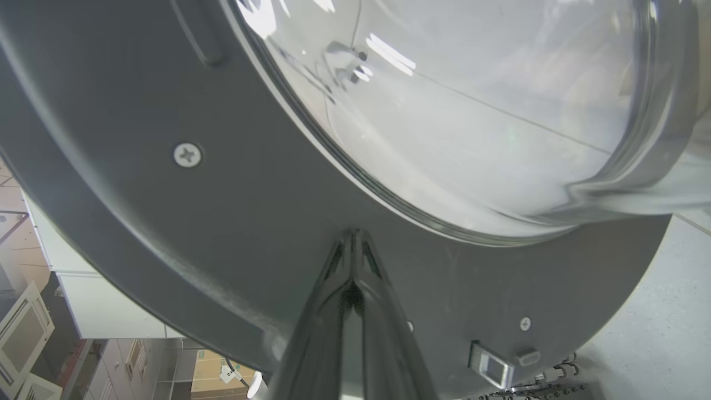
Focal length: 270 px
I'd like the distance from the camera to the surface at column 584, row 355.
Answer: 0.451 m
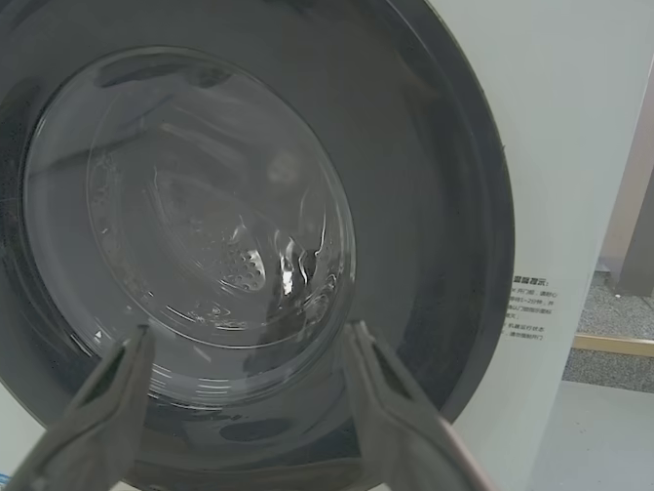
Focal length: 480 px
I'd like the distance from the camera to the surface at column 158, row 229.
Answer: 0.426 m
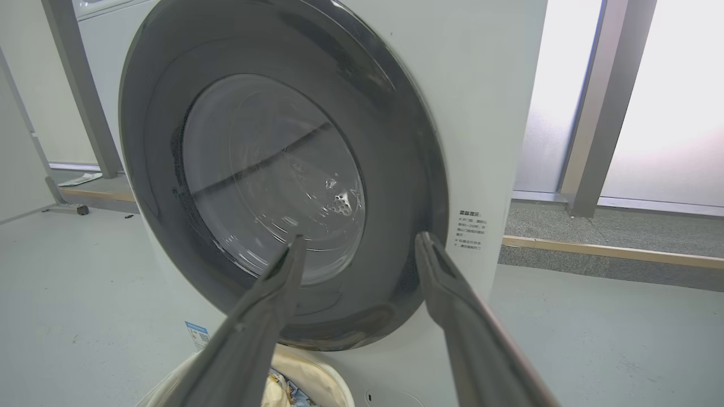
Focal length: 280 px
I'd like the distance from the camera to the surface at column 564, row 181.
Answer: 1.192 m
